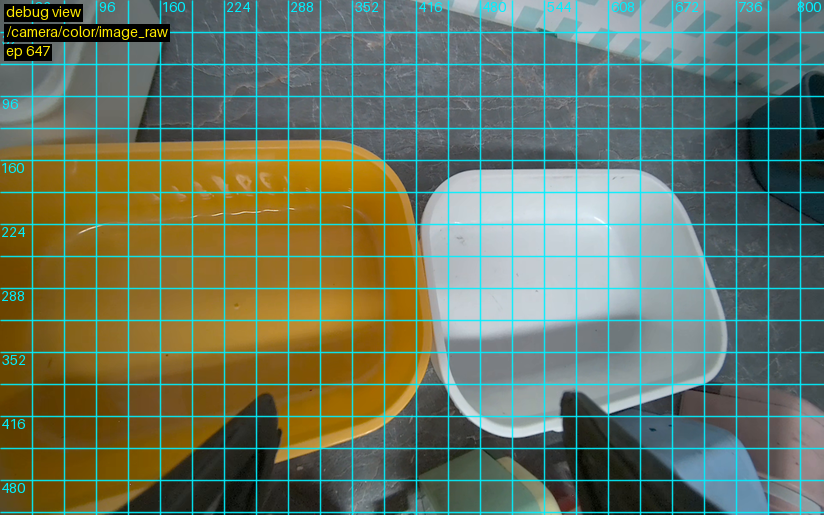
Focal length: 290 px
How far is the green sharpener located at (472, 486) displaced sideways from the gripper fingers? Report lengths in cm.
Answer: 3.4cm right.
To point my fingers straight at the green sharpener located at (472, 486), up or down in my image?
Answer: Down.
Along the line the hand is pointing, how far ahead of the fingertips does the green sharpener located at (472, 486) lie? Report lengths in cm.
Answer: 3.0cm.
